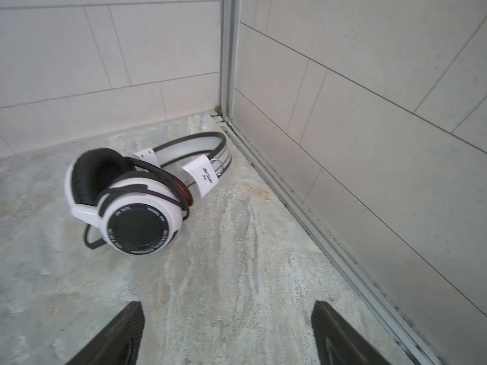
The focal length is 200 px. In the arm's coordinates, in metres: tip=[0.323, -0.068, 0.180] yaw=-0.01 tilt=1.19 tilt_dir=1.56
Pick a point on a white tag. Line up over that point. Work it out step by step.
White tag: pixel (201, 169)
Spot straight below the gripper: (223, 358)
Error right in the picture ≈ -0.030 m
Error up in the picture ≈ 0.173 m
Picture right, in the arm's axes = (cos(yaw), sin(yaw)) = (cos(-0.01), sin(-0.01)) = (1.000, -0.010)
Picture up, in the arm's axes = (-sin(yaw), cos(yaw)) = (0.010, 1.000)
Move = error right × picture right + error up × picture up = -0.030 × (1.000, -0.010) + 0.173 × (0.010, 1.000) = (-0.028, 0.173) m
Target = tip + move = (0.323, -0.068) + (-0.028, 0.173) = (0.295, 0.105) m
Length of the move = √((-0.028)² + 0.173²) = 0.175 m
Lined up to begin with (within 0.02 m)? 0.175 ≥ 0.02, so no
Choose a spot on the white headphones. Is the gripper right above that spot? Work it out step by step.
White headphones: pixel (130, 202)
Spot straight below the gripper: (223, 358)
Error right in the picture ≈ -0.102 m
Error up in the picture ≈ 0.121 m
Picture right, in the arm's axes = (cos(yaw), sin(yaw)) = (cos(-0.01), sin(-0.01)) = (1.000, -0.010)
Picture up, in the arm's axes = (-sin(yaw), cos(yaw)) = (0.010, 1.000)
Move = error right × picture right + error up × picture up = -0.102 × (1.000, -0.010) + 0.121 × (0.010, 1.000) = (-0.101, 0.122) m
Target = tip + move = (0.323, -0.068) + (-0.101, 0.122) = (0.222, 0.054) m
Length of the move = √((-0.101)² + 0.122²) = 0.158 m
Lined up (within 0.02 m)? 0.158 ≥ 0.02, so no
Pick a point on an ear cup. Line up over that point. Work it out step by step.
Ear cup: pixel (101, 165)
Spot straight below the gripper: (223, 358)
Error right in the picture ≈ -0.153 m
Error up in the picture ≈ 0.173 m
Picture right, in the arm's axes = (cos(yaw), sin(yaw)) = (cos(-0.01), sin(-0.01)) = (1.000, -0.010)
Picture up, in the arm's axes = (-sin(yaw), cos(yaw)) = (0.010, 1.000)
Move = error right × picture right + error up × picture up = -0.153 × (1.000, -0.010) + 0.173 × (0.010, 1.000) = (-0.151, 0.175) m
Target = tip + move = (0.323, -0.068) + (-0.151, 0.175) = (0.172, 0.107) m
Length of the move = √((-0.151)² + 0.175²) = 0.231 m
Lined up to begin with (within 0.02 m)? 0.231 ≥ 0.02, so no
